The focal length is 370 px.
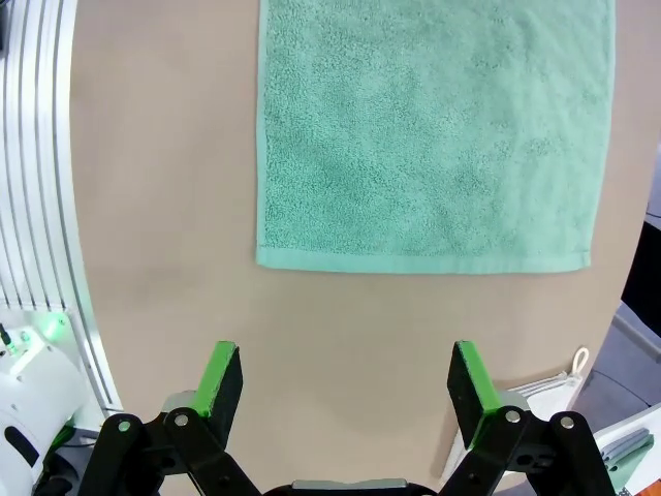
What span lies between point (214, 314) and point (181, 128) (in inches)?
6.16

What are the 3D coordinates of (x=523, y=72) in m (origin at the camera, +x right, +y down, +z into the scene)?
(0.161, -0.154, 0.262)

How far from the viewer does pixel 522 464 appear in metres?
0.085

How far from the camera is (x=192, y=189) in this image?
26.8 cm

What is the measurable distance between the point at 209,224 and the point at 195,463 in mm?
223

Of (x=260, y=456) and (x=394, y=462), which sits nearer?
(x=260, y=456)

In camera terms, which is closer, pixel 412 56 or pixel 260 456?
pixel 412 56

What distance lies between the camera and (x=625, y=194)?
1.059 ft

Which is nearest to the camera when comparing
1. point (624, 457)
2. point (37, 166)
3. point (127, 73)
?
point (127, 73)

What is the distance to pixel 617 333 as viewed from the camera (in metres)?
1.608

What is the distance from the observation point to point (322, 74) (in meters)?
0.248

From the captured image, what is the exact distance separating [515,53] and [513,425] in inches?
11.49

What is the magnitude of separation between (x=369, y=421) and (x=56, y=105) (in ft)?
1.709

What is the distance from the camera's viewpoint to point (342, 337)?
1.096 feet

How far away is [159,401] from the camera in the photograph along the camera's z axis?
1.110 ft

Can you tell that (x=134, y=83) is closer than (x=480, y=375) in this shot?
No

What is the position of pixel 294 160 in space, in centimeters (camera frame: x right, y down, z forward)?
(-2.8, -6.9, 27.0)

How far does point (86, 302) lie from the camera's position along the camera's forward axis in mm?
432

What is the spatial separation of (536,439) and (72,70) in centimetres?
35.0

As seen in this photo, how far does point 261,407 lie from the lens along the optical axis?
35.5cm

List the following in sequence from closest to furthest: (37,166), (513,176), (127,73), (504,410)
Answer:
(504,410) → (127,73) → (513,176) → (37,166)

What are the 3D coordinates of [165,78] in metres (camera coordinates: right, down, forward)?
(-0.122, -0.129, 0.234)
